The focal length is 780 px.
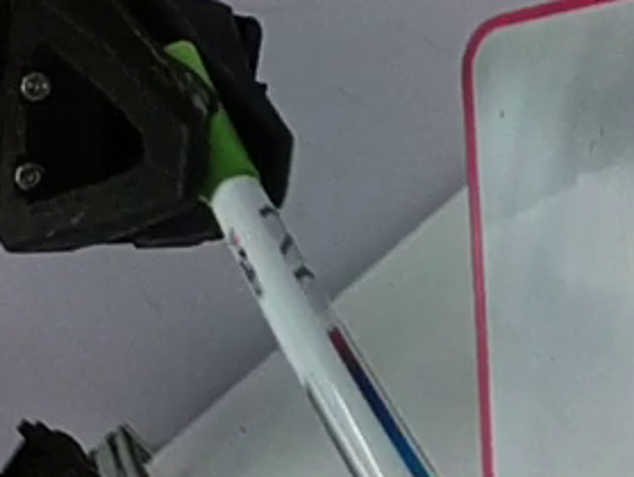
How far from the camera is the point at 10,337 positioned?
27.96 inches

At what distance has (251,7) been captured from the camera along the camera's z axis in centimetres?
74.6

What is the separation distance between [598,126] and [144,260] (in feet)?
1.733

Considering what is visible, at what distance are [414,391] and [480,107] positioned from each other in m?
0.302

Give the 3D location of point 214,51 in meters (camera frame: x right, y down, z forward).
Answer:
(-0.023, -0.041, 0.171)

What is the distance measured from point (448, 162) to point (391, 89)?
0.351 ft

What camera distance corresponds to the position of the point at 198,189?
0.465 ft

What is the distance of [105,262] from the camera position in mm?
731

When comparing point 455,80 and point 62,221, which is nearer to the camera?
point 62,221

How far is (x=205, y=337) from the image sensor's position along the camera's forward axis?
2.564ft

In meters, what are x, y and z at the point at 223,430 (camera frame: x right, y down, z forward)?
(-0.090, 0.179, 0.721)

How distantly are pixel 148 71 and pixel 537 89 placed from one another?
221 millimetres

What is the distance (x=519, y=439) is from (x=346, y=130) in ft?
1.643

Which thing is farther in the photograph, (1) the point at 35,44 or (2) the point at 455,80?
(2) the point at 455,80

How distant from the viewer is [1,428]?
1.712 feet

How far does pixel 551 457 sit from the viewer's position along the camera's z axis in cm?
33.8

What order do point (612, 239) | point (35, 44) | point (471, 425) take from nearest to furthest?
point (35, 44) → point (612, 239) → point (471, 425)

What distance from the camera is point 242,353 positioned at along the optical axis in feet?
2.620

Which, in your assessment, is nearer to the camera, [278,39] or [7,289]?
[7,289]

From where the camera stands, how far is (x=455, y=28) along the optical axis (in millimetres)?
831

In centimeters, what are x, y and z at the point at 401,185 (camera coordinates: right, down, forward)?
(9.0, -5.8, 83.9)

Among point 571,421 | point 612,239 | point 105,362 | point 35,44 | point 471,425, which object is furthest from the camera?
point 105,362

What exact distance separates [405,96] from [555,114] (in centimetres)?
51.0
